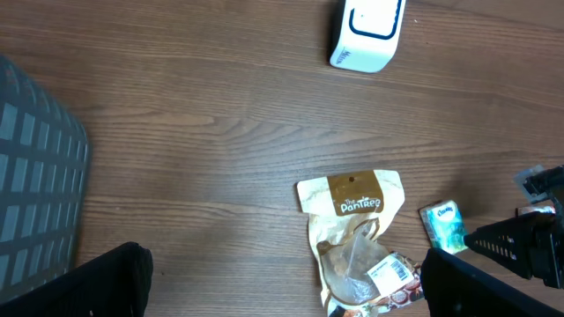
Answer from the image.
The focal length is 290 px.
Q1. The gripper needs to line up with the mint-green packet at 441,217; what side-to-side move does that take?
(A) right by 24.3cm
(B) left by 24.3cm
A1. A

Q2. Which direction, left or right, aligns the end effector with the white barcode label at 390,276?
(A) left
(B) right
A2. B

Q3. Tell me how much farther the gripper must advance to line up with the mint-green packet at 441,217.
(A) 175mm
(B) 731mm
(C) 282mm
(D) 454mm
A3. C

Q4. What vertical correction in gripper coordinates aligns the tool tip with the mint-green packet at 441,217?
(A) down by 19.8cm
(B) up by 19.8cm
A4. A

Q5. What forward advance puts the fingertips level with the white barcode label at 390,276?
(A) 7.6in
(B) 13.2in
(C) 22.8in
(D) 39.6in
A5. A

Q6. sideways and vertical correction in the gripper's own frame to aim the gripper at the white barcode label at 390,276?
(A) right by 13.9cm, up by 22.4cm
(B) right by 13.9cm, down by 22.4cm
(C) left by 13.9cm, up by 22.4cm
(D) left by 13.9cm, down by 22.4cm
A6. B

